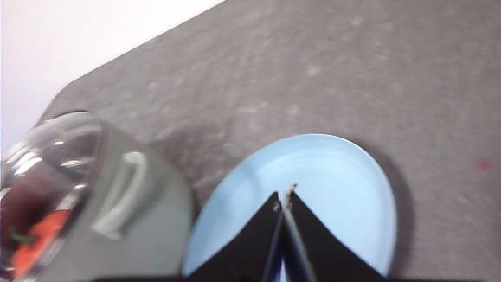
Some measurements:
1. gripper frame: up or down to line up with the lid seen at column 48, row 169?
down
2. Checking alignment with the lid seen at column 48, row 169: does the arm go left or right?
left
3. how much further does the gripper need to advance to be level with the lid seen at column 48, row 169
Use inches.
10.9
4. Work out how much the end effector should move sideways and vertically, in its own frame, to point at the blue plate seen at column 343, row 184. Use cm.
right 5.3 and down 10.1
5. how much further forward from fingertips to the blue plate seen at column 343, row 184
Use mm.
189
